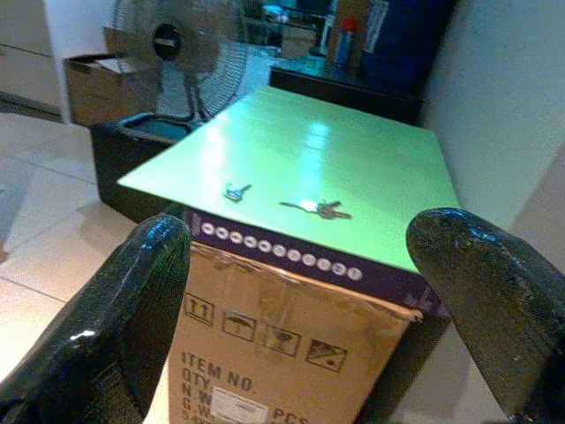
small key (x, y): column 235, row 193
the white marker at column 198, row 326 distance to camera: White marker not visible.
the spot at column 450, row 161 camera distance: 691 mm.
